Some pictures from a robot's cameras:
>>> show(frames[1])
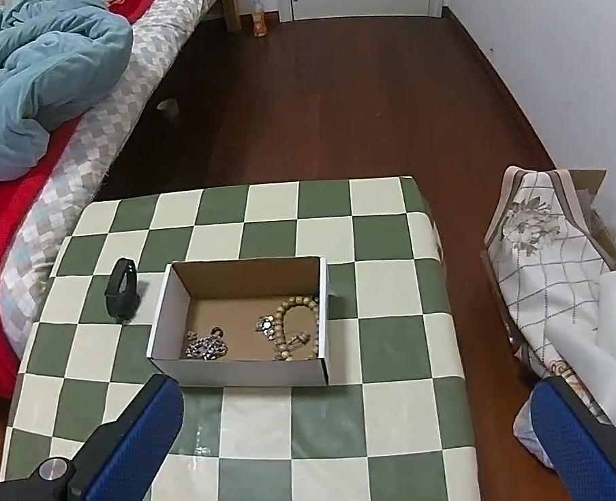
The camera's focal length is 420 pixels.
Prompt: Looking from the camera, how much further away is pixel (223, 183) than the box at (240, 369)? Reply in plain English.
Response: I'd say 943 mm.

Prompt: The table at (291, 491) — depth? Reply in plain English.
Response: 364 mm from the camera.

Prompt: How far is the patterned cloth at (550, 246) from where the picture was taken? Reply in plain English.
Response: Looks like 770 mm.

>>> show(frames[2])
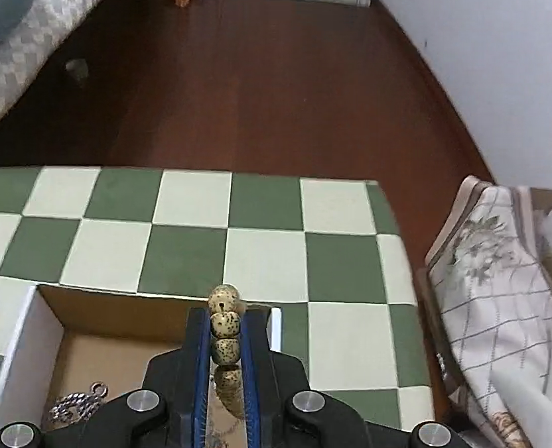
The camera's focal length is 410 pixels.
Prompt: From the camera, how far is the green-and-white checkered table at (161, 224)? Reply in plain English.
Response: About 397 mm from the camera.

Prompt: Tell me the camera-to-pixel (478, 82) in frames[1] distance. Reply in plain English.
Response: Around 1638 mm.

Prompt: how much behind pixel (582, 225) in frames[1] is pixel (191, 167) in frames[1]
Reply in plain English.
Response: 616 mm farther.

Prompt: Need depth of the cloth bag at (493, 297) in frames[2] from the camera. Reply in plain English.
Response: It's about 638 mm away.

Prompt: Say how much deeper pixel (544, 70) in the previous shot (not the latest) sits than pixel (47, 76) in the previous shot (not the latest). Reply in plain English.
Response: by 508 mm

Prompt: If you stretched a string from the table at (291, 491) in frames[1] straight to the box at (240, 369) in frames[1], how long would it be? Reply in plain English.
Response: It comes to 133 mm.

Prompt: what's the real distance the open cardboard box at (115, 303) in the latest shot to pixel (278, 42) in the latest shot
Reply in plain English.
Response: Looks like 1633 mm.

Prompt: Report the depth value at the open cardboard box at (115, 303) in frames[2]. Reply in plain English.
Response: 273 mm from the camera.

